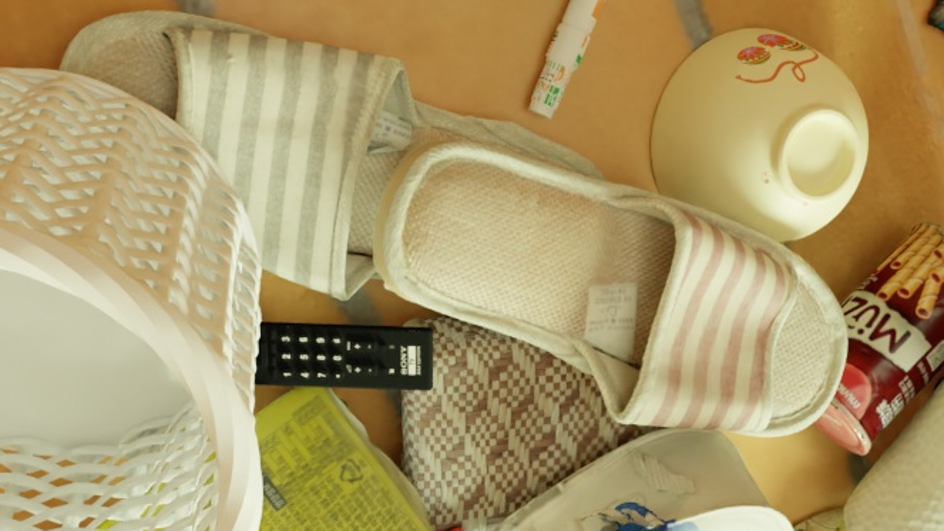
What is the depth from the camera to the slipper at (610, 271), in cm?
63.3
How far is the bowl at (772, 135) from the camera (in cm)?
68.3
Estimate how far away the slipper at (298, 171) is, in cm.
61.6
